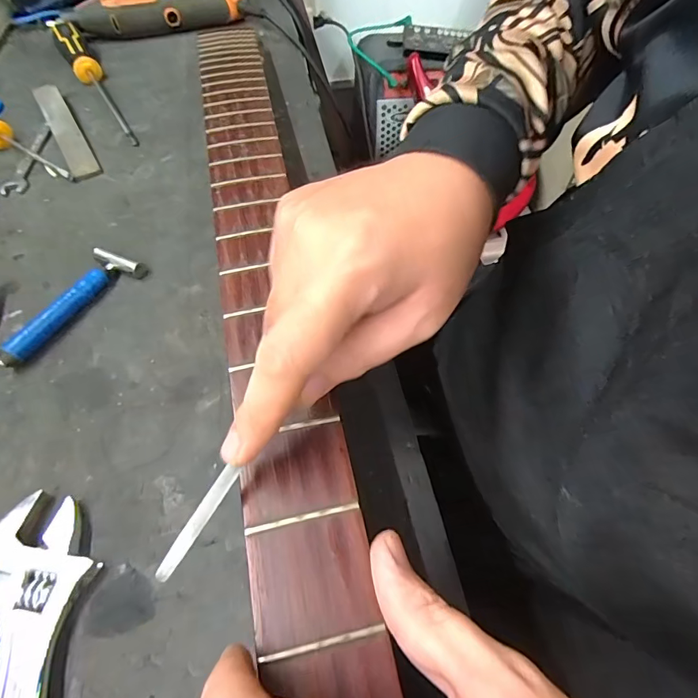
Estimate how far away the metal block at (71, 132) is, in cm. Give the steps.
Edges: (43, 85), (89, 177)
Physical size parallel to the image plane ≈ 10.2 cm
Size in pixels = √((89 - 43)² + (177 - 85)²) = 103 px
Focal length ≈ 430 px
Depth = focal length × physical size / size in pixels = 430 × 10.2 / 103 = 42.6 cm
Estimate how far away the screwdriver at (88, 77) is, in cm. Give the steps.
Edges: (55, 20), (137, 146)
Physical size parallel to the image plane ≈ 16.7 cm
Size in pixels = √((137 - 55)² + (146 - 20)²) = 150 px
Depth = focal length × physical size / size in pixels = 430 × 16.7 / 150 = 47.9 cm
